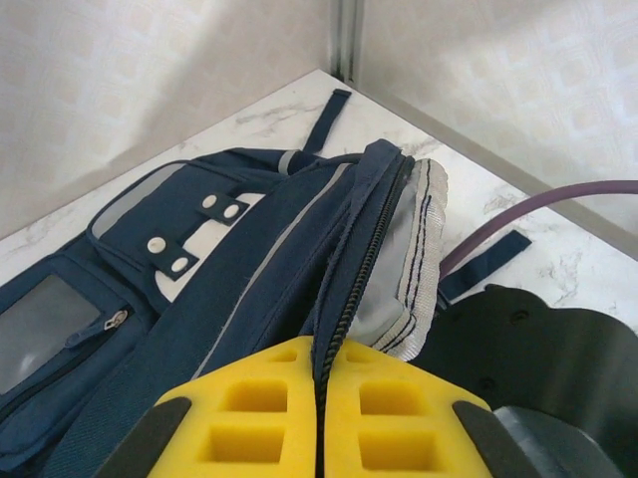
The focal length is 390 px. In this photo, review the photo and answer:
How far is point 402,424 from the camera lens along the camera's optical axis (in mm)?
58

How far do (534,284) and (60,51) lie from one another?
0.505 m

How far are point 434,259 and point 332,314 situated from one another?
4.2cm

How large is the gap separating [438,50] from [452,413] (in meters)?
0.533

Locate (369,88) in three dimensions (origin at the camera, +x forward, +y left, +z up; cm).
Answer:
(63.3, -8.4, 24.3)

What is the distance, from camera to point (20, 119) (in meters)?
0.366

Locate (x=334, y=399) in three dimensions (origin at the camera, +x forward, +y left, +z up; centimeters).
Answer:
(6.4, -0.3, -2.7)

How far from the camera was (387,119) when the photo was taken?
1.774ft

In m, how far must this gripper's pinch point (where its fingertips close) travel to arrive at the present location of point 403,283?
0.030

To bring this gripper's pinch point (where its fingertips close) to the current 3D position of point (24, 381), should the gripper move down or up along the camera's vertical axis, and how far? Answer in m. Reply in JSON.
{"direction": "down", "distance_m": 0.077}

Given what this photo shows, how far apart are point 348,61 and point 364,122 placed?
13.9cm

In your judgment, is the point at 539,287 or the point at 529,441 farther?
the point at 539,287

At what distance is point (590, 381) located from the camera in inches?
3.82

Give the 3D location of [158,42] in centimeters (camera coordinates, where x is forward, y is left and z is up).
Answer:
(40.9, 16.9, 20.6)

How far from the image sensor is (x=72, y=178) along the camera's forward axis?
1.451ft

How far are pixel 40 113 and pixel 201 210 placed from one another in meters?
0.184

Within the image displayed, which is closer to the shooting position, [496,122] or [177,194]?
[177,194]

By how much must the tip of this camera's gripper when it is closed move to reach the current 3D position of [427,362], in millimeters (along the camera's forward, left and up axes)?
(46, -39, -16)

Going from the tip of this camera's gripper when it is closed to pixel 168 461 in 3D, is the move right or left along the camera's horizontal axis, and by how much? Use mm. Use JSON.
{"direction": "left", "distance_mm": 20}

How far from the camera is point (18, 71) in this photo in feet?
1.116

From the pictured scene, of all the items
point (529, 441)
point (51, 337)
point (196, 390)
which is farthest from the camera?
point (51, 337)

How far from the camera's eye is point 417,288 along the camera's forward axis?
10.6cm

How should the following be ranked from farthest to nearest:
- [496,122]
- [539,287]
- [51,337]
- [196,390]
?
[496,122], [539,287], [51,337], [196,390]

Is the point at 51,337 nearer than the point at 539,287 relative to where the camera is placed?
Yes

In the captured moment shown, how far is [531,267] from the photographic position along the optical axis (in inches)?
15.86

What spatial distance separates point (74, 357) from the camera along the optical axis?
29.4 cm

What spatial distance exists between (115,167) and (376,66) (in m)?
0.401
